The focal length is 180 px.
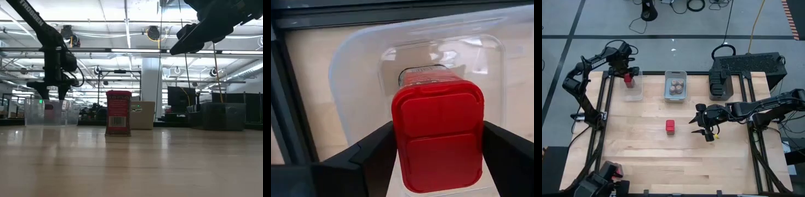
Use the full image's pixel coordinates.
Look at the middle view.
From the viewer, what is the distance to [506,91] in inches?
6.61

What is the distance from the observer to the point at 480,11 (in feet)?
0.475

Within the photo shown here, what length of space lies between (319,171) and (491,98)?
6.68 inches

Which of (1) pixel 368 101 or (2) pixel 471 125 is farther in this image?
(1) pixel 368 101

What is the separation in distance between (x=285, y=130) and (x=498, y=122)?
0.673 feet

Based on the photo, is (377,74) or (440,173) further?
(377,74)

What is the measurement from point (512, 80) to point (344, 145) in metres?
0.184

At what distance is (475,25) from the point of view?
151 millimetres

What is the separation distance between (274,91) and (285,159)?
65 millimetres

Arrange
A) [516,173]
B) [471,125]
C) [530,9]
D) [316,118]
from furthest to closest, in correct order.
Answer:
[316,118], [530,9], [471,125], [516,173]

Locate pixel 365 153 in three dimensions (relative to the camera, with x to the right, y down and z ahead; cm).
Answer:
(-1.4, 2.1, 6.7)

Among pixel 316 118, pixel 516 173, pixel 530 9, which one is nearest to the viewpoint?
pixel 516 173

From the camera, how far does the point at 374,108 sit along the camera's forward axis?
0.178 m

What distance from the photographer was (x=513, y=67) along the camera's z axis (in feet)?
0.527

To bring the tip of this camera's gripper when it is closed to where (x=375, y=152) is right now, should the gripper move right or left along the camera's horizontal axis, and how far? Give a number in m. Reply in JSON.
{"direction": "left", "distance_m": 0.032}

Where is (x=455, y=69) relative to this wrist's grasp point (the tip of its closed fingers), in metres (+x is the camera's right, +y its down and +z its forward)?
(0.028, -0.047, 0.056)

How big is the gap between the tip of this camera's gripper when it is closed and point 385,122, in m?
0.083

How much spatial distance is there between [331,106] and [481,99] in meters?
0.142

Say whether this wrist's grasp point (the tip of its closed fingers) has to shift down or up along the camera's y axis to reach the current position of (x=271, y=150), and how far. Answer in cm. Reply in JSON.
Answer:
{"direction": "down", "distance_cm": 3.2}

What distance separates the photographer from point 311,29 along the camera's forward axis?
6.19 inches

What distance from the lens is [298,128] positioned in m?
0.169

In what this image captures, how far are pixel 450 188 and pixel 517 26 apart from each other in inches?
5.86

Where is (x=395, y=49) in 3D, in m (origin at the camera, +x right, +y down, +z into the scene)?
(-0.006, -0.044, 0.160)

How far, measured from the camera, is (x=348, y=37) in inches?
6.24

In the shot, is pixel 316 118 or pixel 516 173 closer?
pixel 516 173

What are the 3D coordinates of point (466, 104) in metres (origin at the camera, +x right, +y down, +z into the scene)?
(0.031, 0.003, 0.084)

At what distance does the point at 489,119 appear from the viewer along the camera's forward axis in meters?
0.177
